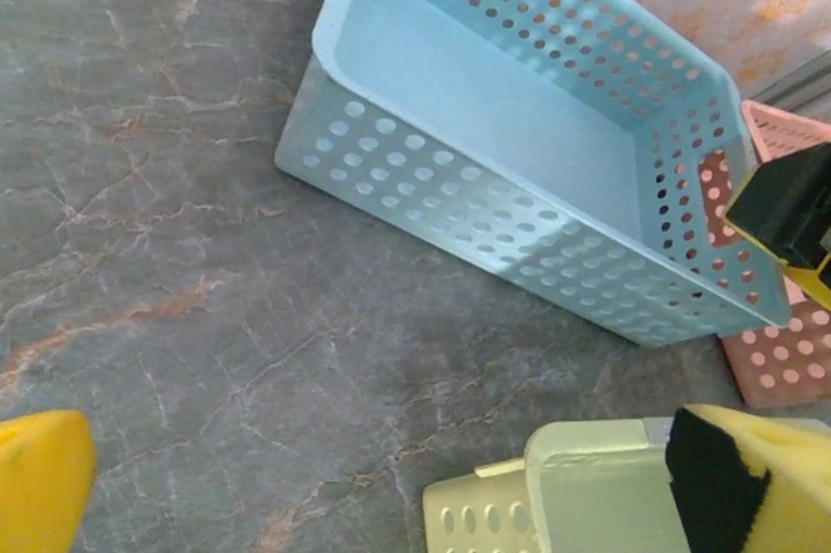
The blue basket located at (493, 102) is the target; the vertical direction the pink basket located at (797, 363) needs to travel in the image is up.
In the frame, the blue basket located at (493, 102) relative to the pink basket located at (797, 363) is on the left.
